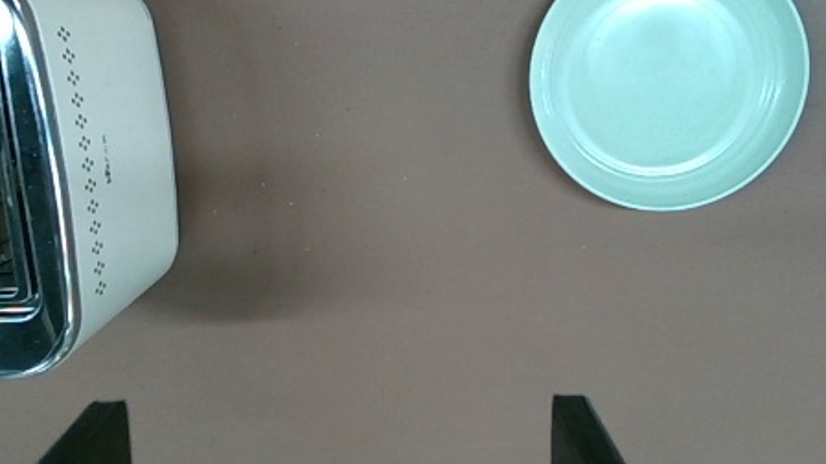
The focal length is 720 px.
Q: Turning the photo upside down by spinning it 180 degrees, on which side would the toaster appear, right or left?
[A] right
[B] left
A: A
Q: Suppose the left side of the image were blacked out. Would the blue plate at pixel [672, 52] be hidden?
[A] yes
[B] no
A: B
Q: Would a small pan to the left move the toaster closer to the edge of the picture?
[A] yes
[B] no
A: B
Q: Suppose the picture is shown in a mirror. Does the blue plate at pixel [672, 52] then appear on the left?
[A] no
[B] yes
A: B
